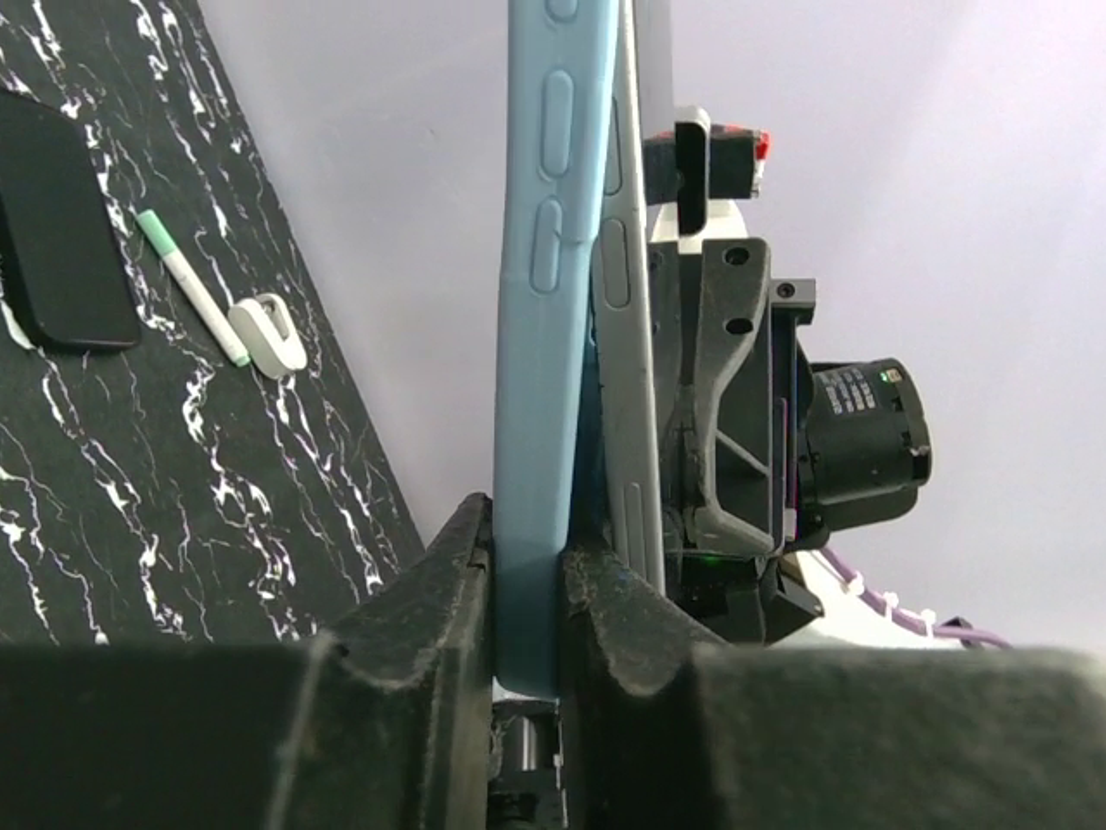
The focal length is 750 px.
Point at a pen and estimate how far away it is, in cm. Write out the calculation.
Pixel: (149, 223)
Edges: (141, 211), (245, 365)
Apparent size = √((245 − 141)² + (365 − 211)²) = 186 px
Real size ≈ 12.3 cm
Depth = focal length × real size ÷ apparent size = 750 × 12.3 ÷ 186 = 49.6 cm
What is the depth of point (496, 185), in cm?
70.6
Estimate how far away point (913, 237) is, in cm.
64.8
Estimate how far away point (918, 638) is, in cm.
42.8
